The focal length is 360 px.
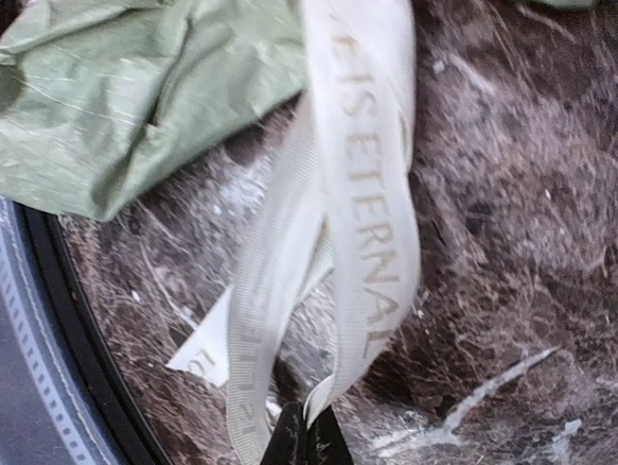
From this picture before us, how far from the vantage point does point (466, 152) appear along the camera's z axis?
0.099 meters

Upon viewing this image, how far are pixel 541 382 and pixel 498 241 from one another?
0.157ft

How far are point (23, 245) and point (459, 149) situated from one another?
0.882ft

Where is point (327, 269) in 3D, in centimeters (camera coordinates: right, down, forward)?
(0.6, 1.2, 11.6)

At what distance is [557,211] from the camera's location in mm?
89

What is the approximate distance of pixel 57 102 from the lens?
10.5cm

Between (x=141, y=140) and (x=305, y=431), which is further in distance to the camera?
(x=141, y=140)

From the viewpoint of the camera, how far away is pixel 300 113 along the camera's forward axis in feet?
0.380

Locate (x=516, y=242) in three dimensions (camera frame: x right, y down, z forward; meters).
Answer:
(0.061, 0.003, 0.094)

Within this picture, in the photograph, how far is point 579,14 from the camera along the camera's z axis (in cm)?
8.0

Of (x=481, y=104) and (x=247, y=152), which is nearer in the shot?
(x=481, y=104)

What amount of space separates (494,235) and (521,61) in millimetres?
55

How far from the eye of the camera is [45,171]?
11.2cm

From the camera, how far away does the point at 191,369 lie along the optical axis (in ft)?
0.472

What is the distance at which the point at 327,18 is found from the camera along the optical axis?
8.4 centimetres

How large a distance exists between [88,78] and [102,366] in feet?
0.495

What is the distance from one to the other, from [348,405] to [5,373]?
1.077ft

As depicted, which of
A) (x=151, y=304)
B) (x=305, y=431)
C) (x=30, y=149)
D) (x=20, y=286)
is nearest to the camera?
(x=305, y=431)

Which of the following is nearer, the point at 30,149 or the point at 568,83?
the point at 568,83

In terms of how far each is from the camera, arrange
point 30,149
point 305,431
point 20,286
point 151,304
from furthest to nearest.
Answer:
point 20,286, point 151,304, point 30,149, point 305,431

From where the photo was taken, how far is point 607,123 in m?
0.080

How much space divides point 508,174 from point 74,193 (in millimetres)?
148

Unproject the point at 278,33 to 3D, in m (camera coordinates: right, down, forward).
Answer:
(-0.010, -0.063, 0.104)
